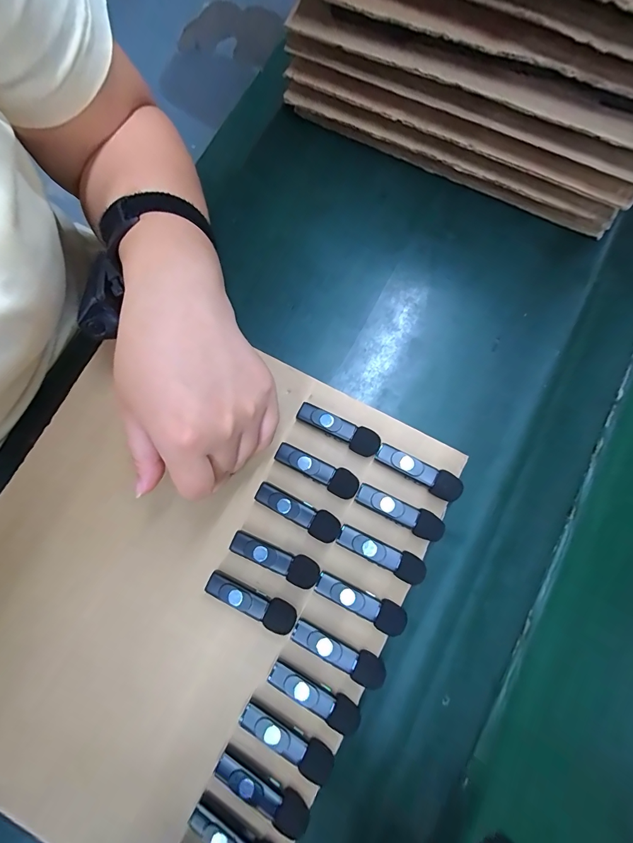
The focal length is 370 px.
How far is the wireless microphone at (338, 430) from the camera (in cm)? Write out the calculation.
Edge pixels: (301, 405), (379, 449)
Physical size parallel to the image plane ~ 6.7 cm
Size in the image = sqrt((379 - 301)**2 + (449 - 405)**2) = 90 px
Depth = focal length * physical size / size in the image = 370 * 6.7 / 90 = 27.5 cm
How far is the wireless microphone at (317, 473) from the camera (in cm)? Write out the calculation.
Edge pixels: (277, 450), (357, 490)
Physical size parallel to the image plane ~ 6.6 cm
Size in the image = sqrt((357 - 277)**2 + (490 - 450)**2) = 89 px
Depth = focal length * physical size / size in the image = 370 * 6.6 / 89 = 27.4 cm
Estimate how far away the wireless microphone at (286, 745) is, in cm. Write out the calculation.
Edge pixels: (245, 707), (330, 773)
Physical size parallel to the image plane ~ 6.9 cm
Size in the image = sqrt((330 - 245)**2 + (773 - 707)**2) = 108 px
Depth = focal length * physical size / size in the image = 370 * 6.9 / 108 = 23.6 cm
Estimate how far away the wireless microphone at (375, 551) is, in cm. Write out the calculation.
Edge pixels: (341, 529), (424, 577)
Physical size parallel to the image plane ~ 6.7 cm
Size in the image = sqrt((424 - 341)**2 + (577 - 529)**2) = 96 px
Depth = focal length * physical size / size in the image = 370 * 6.7 / 96 = 25.8 cm
